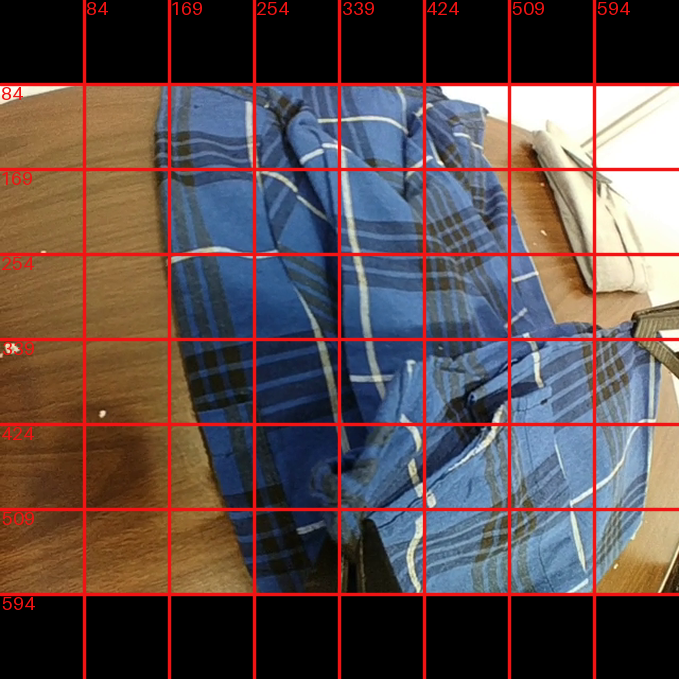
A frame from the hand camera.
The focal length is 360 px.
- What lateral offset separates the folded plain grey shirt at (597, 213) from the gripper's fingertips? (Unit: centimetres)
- Roughly 28.4 cm right.
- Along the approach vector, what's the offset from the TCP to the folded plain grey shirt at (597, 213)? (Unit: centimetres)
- About 30.2 cm.
